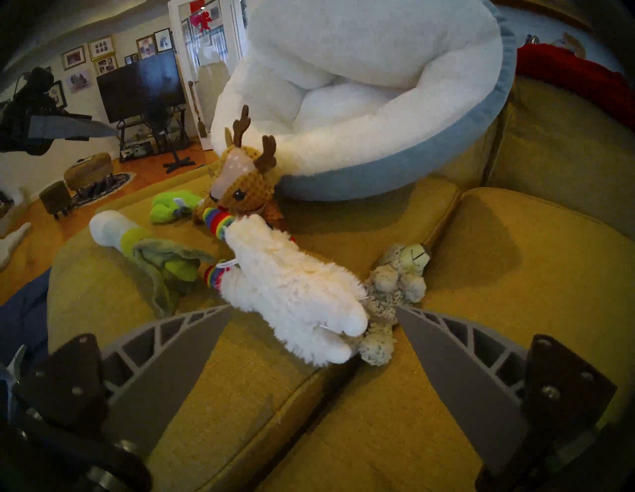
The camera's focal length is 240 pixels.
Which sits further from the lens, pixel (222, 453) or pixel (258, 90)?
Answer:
pixel (258, 90)
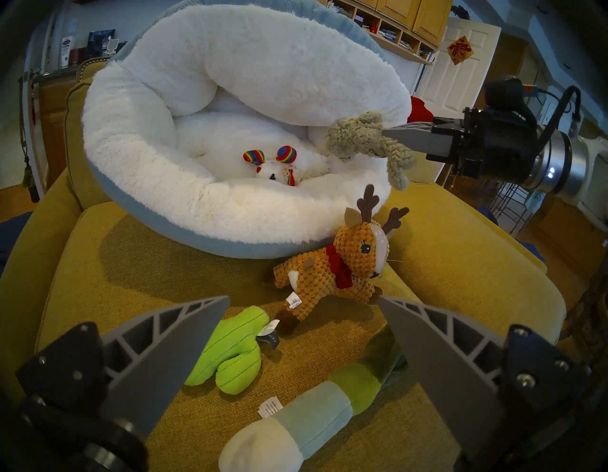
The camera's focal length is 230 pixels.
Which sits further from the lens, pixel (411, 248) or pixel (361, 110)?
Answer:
pixel (411, 248)
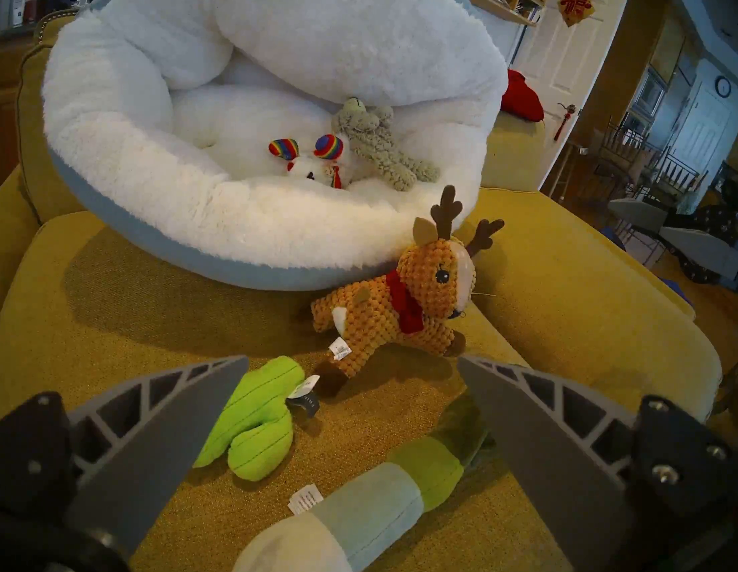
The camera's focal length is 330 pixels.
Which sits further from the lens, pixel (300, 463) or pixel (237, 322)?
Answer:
pixel (237, 322)
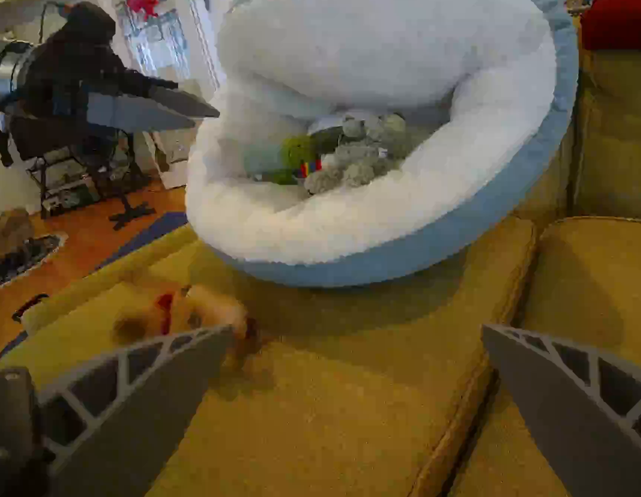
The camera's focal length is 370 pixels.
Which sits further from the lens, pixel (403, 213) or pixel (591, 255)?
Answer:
pixel (591, 255)
